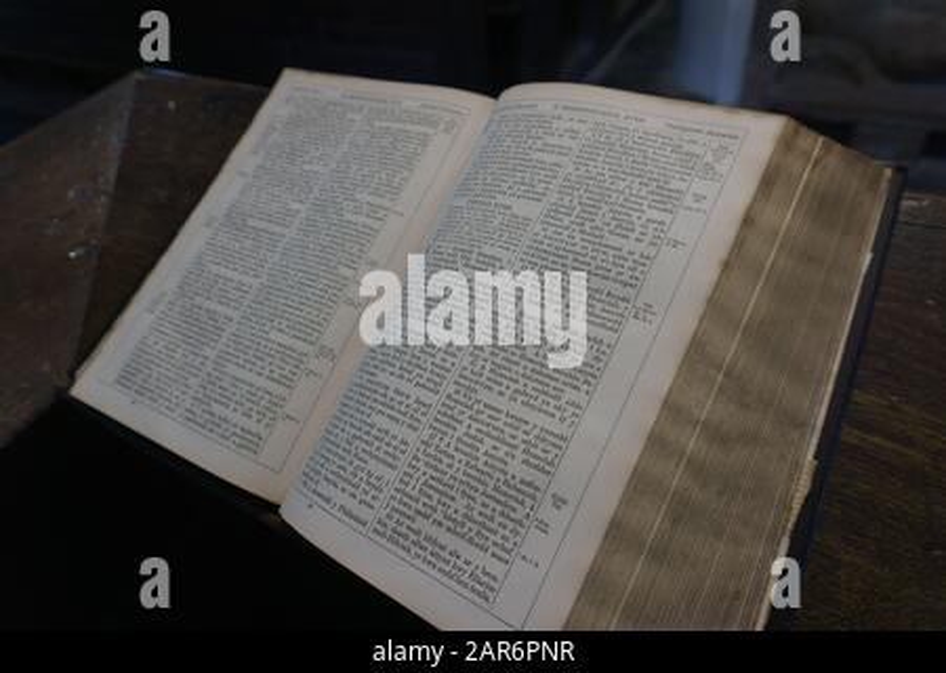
Could you estimate how far the open book is from the camera?
The depth is 56.2 cm.
Camera distance of the book page at (501,417)?
About 56.2 cm.
The point at (560,301) and the point at (331,156): which of them is farther from the lens?
The point at (331,156) is further.
How far does the point at (570,430) lie from the point of view of this shot?
Roughly 55.1 cm.
Depth of the point at (898,404) from the viewer?
Somewhere near 60.5 cm.
Using depth, how far is the open book at (501,419) from the book page at (501,417)?
Somewhere around 0.1 cm.
What is the Euclidean distance between the point at (560,301) and the point at (898,404)?
Best guess: 20.5 cm.
